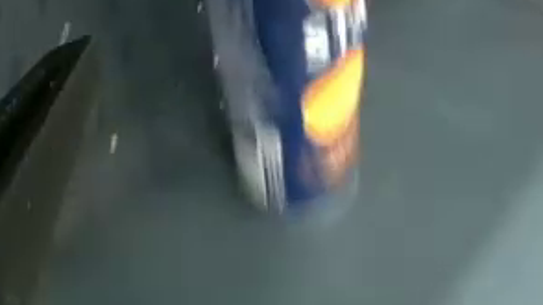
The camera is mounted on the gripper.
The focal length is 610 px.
quick check: the surface at (45, 161) or the surface at (113, 233) closer to cam?
The surface at (45, 161)

quick check: the surface at (518, 84) or the surface at (181, 230) closer to cam?
The surface at (181, 230)

quick check: the surface at (508, 50) or the surface at (516, 183) closer to cam?
The surface at (516, 183)

